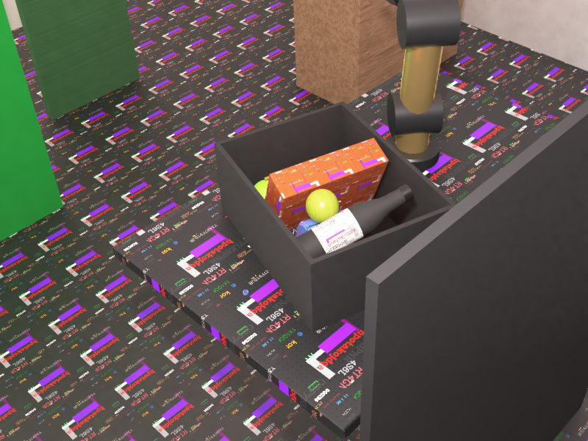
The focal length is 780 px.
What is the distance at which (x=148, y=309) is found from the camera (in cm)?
268.2

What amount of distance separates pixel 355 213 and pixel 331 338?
22.6 cm

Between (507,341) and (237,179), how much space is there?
1.953 ft

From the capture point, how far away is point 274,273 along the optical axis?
147.9 cm

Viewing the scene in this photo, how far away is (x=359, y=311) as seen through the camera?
4.670 ft

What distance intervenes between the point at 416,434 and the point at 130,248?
673 millimetres

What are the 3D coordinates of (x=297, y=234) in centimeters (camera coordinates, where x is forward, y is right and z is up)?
(147.3, 0.6, -2.7)

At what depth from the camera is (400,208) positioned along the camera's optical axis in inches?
61.51

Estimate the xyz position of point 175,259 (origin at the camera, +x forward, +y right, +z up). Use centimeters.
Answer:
(154.8, -23.7, -7.7)

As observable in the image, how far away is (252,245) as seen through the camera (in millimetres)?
1549

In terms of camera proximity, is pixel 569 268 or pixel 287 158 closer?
pixel 569 268

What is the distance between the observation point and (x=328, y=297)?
1356 millimetres

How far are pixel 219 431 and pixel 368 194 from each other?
3.450ft

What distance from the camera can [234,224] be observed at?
1.619m

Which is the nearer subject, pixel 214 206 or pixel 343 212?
pixel 343 212

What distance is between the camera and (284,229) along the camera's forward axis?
4.424 feet

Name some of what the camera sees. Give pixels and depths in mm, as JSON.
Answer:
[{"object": "box", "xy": [330, 173], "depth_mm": 1468}, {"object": "bottle", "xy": [352, 223], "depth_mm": 1376}]

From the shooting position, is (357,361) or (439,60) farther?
(439,60)
